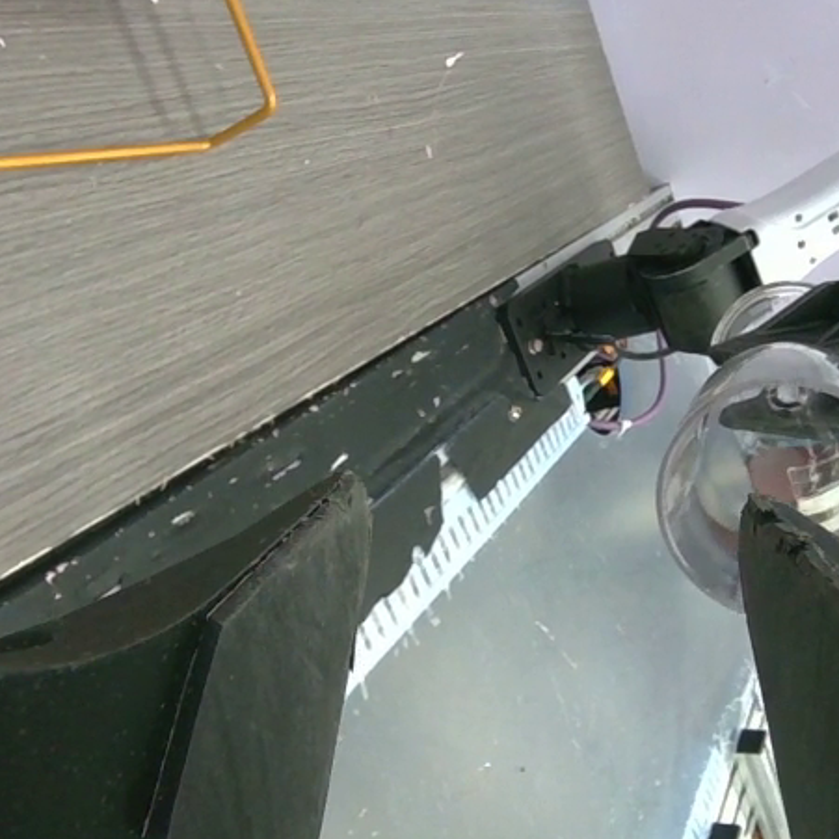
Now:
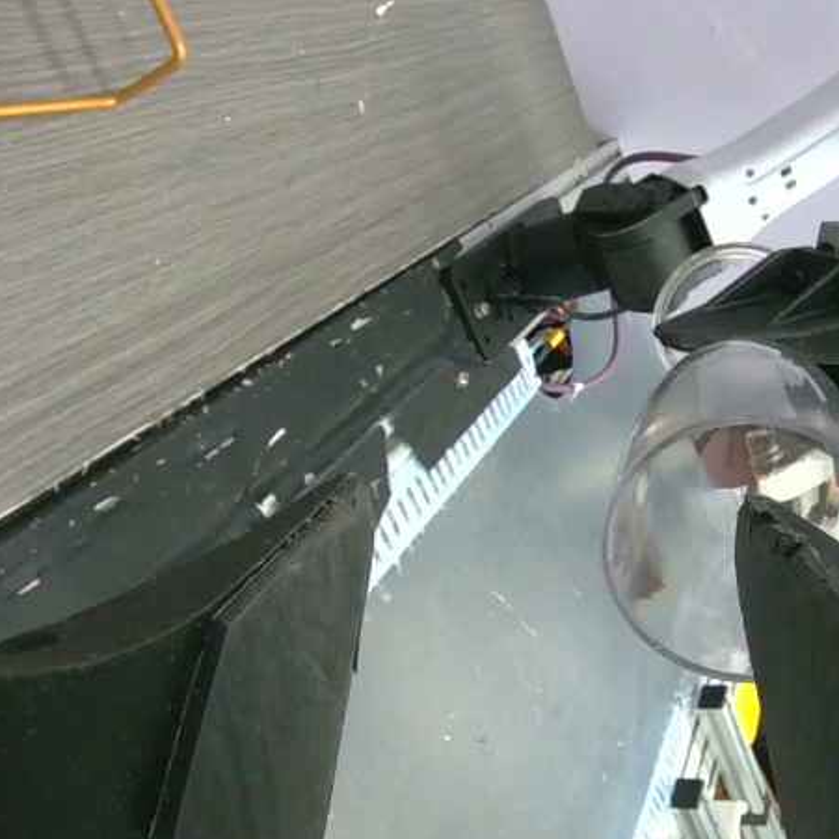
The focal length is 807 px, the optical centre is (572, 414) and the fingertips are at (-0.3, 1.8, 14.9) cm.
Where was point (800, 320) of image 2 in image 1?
out of view
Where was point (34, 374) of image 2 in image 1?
[125, 394]
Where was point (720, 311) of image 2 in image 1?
[769, 335]
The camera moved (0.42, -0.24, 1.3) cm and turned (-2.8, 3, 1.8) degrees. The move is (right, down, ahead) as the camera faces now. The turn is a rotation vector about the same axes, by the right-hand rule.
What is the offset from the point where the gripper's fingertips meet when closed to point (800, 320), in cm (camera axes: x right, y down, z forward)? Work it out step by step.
In image 1: out of view, so can't triangulate
Estimated depth ≈ 27.2 cm
Right of the camera = (x - centre x) × depth / focal length = (800 - 572) × 27.2 / 807 = 7.7 cm
Down from the camera = (y - centre y) × depth / focal length = (320 - 414) × 27.2 / 807 = -3.2 cm
Offset = (right, down, depth) - fingertips = (7.7, -3.2, 27.2) - (-0.3, 1.8, 14.9) = (8.0, -5.0, 12.3) cm
Would closing now pinch that exact spot? no
